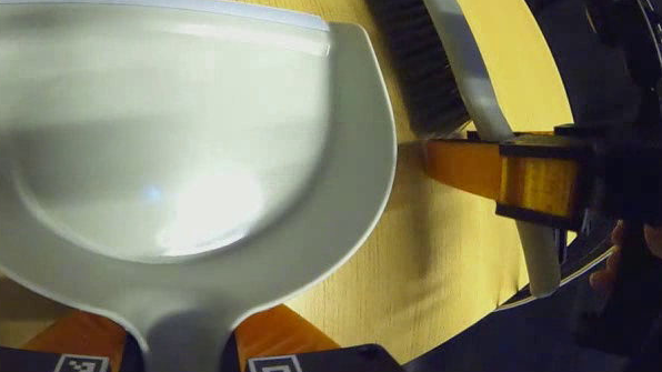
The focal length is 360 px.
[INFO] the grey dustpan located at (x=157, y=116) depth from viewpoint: 142 millimetres
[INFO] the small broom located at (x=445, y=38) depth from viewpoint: 221 millimetres
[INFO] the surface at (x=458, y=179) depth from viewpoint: 237 millimetres
